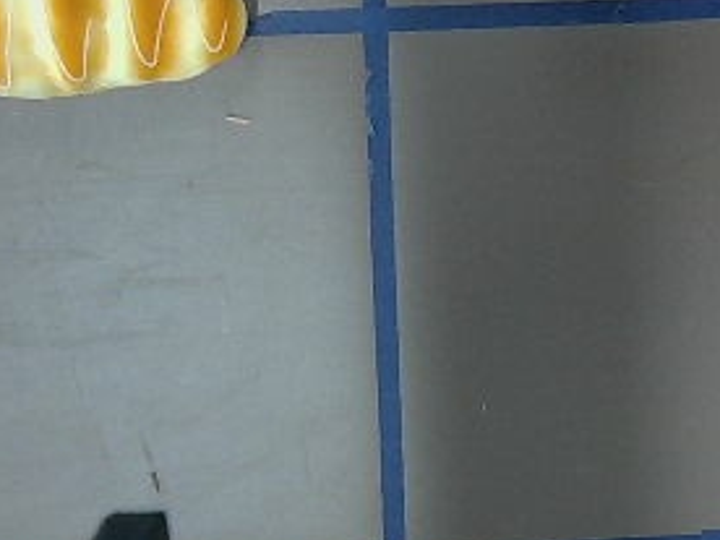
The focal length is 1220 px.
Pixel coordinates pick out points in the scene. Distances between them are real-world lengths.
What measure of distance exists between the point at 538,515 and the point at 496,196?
14.5 centimetres

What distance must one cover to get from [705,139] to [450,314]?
0.425ft

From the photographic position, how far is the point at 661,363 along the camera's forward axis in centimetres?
52.1

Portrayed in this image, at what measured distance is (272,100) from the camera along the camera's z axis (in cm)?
49.6

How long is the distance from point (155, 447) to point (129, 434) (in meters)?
0.012

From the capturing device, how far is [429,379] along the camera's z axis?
1.719ft

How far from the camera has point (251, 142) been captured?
19.71 inches

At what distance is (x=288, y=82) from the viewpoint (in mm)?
494

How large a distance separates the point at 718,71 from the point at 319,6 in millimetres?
165

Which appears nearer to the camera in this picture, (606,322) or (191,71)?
(191,71)

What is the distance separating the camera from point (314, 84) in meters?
0.495

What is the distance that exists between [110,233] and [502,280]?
16.3 cm

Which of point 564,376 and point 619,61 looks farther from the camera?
point 564,376

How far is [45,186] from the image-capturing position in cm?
50.6

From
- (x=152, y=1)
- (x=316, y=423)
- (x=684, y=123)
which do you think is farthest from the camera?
(x=316, y=423)

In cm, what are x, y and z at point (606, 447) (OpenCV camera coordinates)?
(10.8, 7.8, 53.0)

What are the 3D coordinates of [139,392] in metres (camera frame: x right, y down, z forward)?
(-0.093, 0.052, 0.527)

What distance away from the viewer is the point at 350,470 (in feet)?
1.753

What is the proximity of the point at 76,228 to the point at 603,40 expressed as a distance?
9.00 inches

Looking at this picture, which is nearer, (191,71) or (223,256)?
(191,71)

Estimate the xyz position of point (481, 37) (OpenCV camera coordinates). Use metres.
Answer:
(0.049, -0.094, 0.489)

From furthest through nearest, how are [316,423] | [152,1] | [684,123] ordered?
[316,423], [684,123], [152,1]

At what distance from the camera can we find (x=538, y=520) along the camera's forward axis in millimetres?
539
